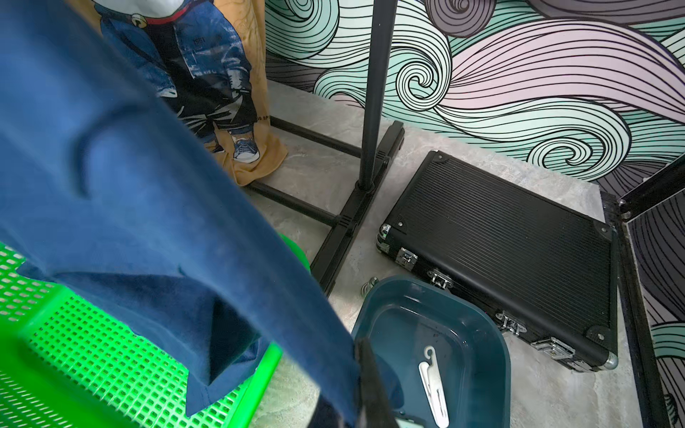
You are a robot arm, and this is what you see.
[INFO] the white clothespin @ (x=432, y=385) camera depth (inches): 11.1
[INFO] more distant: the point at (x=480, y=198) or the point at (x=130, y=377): point at (x=480, y=198)
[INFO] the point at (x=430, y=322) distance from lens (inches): 12.9
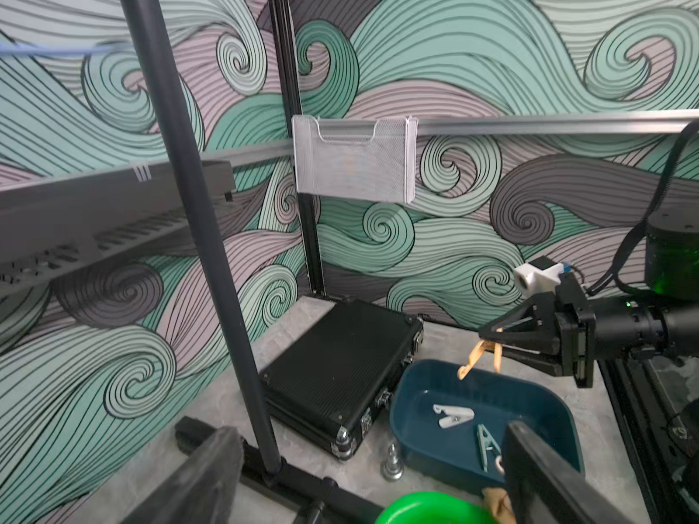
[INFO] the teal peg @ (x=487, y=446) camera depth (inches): 16.5
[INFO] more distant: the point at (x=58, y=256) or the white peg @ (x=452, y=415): white peg @ (x=452, y=415)
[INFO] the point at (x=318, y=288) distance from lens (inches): 35.2
